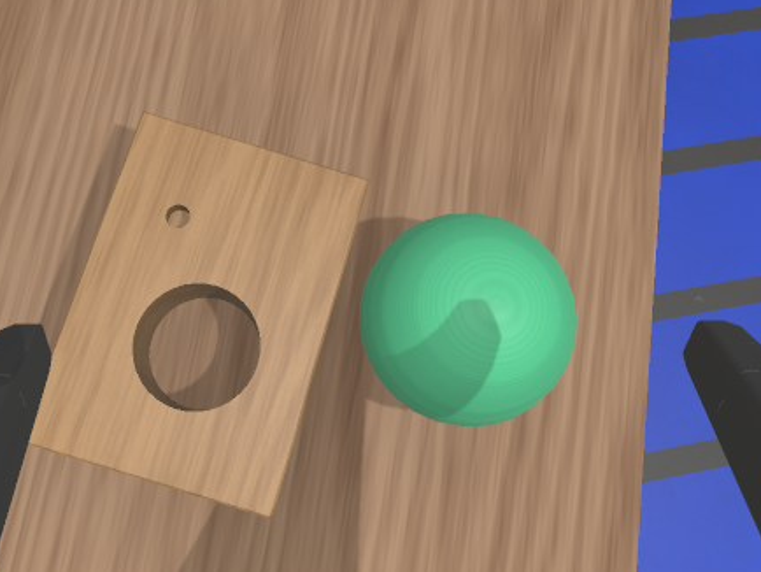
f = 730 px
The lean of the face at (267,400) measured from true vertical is 90 degrees.
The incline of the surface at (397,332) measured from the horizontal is 52 degrees.
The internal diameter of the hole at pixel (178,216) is 0.5 centimetres.
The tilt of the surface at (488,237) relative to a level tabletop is 39 degrees.
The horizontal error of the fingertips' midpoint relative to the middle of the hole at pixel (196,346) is 2.6 centimetres.
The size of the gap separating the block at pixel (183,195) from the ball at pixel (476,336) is 0.5 centimetres.
